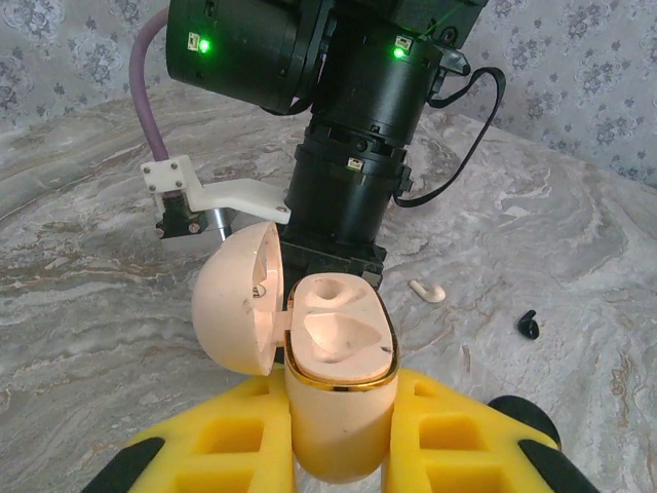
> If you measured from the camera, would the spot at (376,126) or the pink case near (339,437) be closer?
The closer one is the pink case near (339,437).
